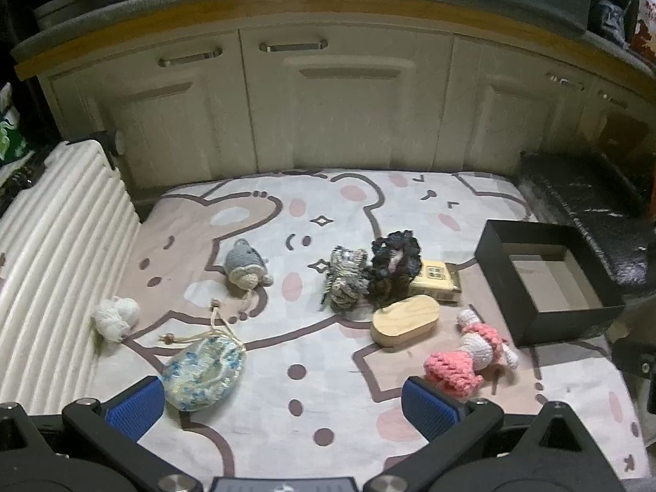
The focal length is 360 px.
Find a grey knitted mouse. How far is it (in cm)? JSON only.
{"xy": [244, 267], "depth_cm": 46.0}
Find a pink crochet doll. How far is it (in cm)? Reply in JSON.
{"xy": [451, 371], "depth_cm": 33.5}
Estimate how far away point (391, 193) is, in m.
0.606
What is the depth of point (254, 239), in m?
0.552
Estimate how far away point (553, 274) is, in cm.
46.8
